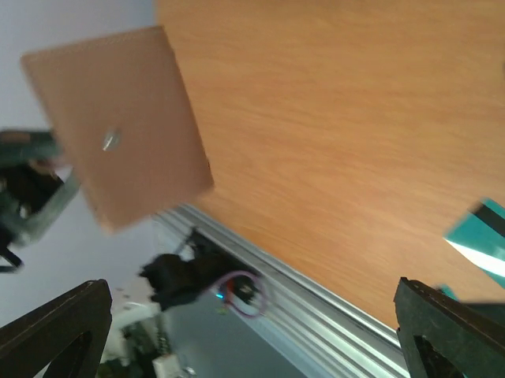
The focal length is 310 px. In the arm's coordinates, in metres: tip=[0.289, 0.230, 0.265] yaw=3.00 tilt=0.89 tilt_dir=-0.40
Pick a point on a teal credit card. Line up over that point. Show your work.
Teal credit card: at (477, 236)
Going straight down, the gripper lands at: (491, 179)
Error right in the picture ~ -0.002 m
Error up in the picture ~ -0.052 m
Picture right, in the arm's axes = (cos(yaw), sin(yaw)) = (cos(3.00), sin(3.00)) = (-0.990, 0.141)
Picture up, in the arm's axes = (-sin(yaw), cos(yaw)) = (-0.141, -0.990)
Move = error right * picture right + error up * picture up = -0.002 * (-0.990, 0.141) + (-0.052) * (-0.141, -0.990) = (0.009, 0.051) m
New position = tip + move = (0.289, 0.230) + (0.009, 0.051) = (0.298, 0.281) m
Length of the move = sqrt(0.009**2 + 0.051**2) = 0.052 m
Already lined up (within 0.02 m)? 0.052 >= 0.02, so no
